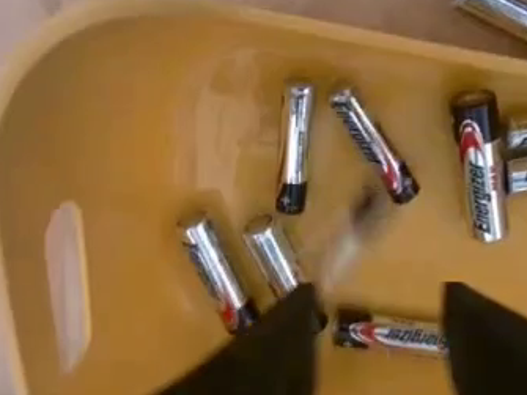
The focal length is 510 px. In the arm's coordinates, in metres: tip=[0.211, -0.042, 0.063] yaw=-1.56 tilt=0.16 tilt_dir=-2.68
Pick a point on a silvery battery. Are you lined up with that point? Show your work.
Silvery battery: pixel (293, 175)
Spot straight below the gripper: (358, 186)
Gap right in the picture ≈ -0.021 m
Gap up in the picture ≈ 0.007 m
Picture right, in the arm's axes = (cos(yaw), sin(yaw)) = (cos(-1.56), sin(-1.56)) = (0.011, -1.000)
Picture up, in the arm's axes = (-sin(yaw), cos(yaw)) = (1.000, 0.011)
Move = gap right × picture right + gap up × picture up = -0.021 × (0.011, -1.000) + 0.007 × (1.000, 0.011) = (0.007, 0.021) m
Target = tip + move = (0.211, -0.042) + (0.007, 0.021) = (0.218, -0.021) m
Distance to move = √(0.007² + 0.021²) = 0.022 m
Lined up (within 0.02 m)? 0.022 ≥ 0.02, so no
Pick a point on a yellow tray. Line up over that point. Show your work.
Yellow tray: pixel (173, 118)
Spot straight below the gripper: (358, 186)
Gap right in the picture ≈ -0.056 m
Gap up in the picture ≈ 0.025 m
Picture right, in the arm's axes = (cos(yaw), sin(yaw)) = (cos(-1.56), sin(-1.56)) = (0.011, -1.000)
Picture up, in the arm's axes = (-sin(yaw), cos(yaw)) = (1.000, 0.011)
Move = gap right × picture right + gap up × picture up = -0.056 × (0.011, -1.000) + 0.025 × (1.000, 0.011) = (0.024, 0.056) m
Target = tip + move = (0.211, -0.042) + (0.024, 0.056) = (0.235, 0.014) m
Distance to move = √(0.024² + 0.056²) = 0.061 m
Lined up before the move (within 0.02 m)? 0.061 ≥ 0.02, so no
